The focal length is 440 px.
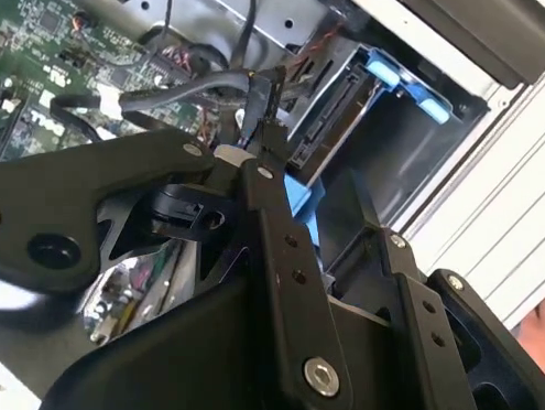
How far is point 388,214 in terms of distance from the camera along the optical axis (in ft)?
0.785

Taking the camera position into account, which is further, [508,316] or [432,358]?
[508,316]

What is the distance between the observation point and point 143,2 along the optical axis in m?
0.322

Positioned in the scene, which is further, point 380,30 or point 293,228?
point 380,30

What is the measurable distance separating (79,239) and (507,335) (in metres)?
0.095

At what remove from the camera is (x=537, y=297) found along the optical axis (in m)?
0.463

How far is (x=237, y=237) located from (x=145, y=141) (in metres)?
0.032

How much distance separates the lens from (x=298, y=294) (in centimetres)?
7.8

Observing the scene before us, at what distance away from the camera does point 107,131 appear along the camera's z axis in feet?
1.131

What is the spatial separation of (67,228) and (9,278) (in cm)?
1.2

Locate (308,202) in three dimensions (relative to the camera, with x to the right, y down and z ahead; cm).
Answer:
(2.0, -0.2, 23.9)

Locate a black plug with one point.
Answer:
(261, 106)

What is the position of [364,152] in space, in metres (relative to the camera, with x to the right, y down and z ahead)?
(0.066, -0.037, 0.305)

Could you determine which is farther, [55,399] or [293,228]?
[293,228]

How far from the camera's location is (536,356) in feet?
2.018

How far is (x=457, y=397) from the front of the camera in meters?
0.073

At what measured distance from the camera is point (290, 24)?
243 millimetres

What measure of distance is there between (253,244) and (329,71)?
154mm
